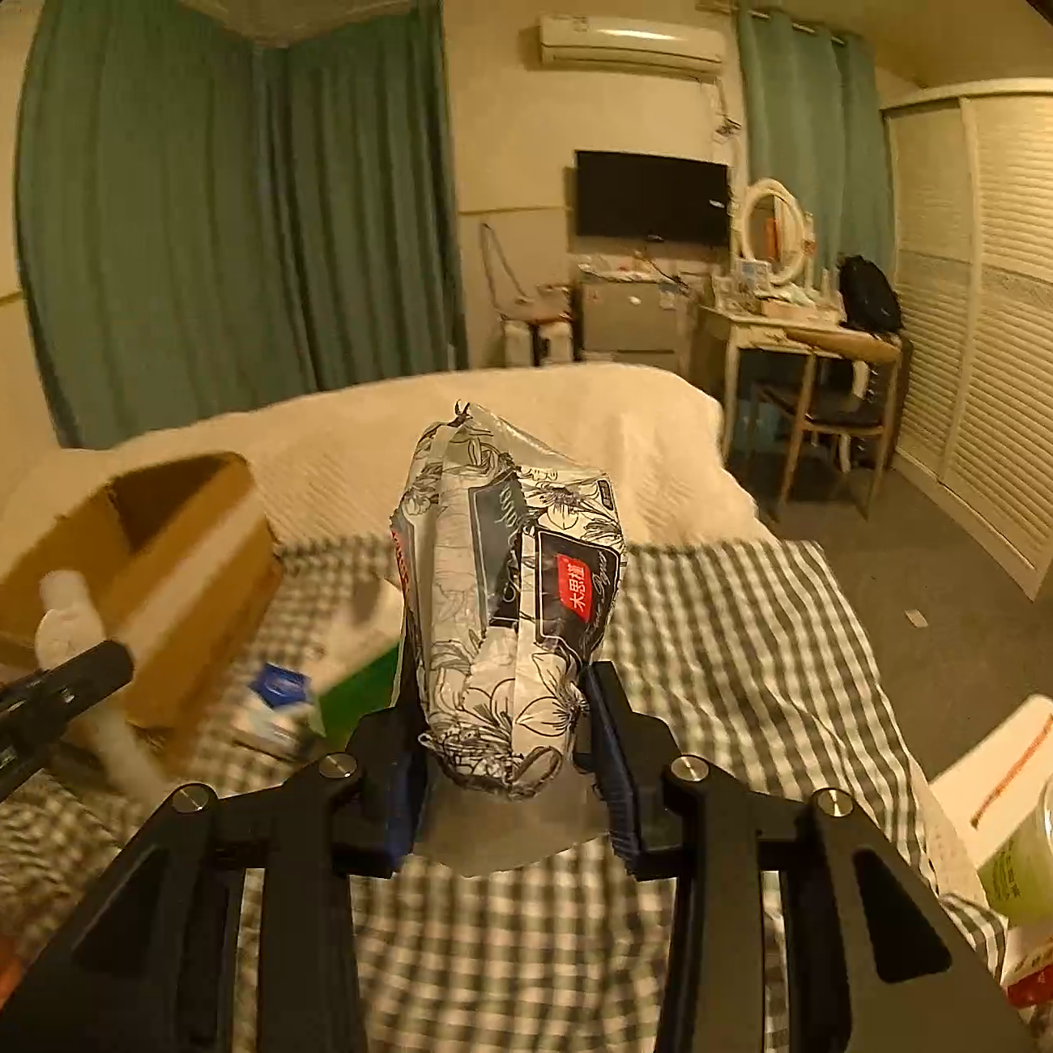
estimated width of the floral-printed tissue pack at (511, 546) (centimeters): 4.5
camera range to the floral-printed tissue pack at (511, 546) (centimeters): 10.3
closer one (the checked cloth at (740, 645), the box at (173, 546)): box
